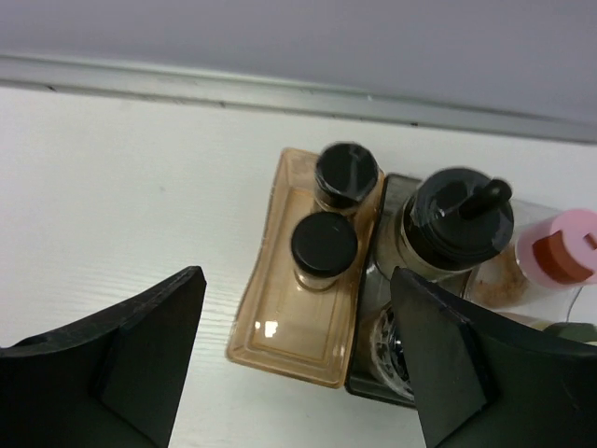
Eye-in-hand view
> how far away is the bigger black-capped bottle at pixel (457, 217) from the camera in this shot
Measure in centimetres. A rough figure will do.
Approximately 22 cm.
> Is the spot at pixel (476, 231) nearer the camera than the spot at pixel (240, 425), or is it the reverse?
The spot at pixel (476, 231).
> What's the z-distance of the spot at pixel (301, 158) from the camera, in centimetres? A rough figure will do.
Approximately 29 cm.
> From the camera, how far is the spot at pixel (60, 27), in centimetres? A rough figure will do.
Approximately 34 cm.
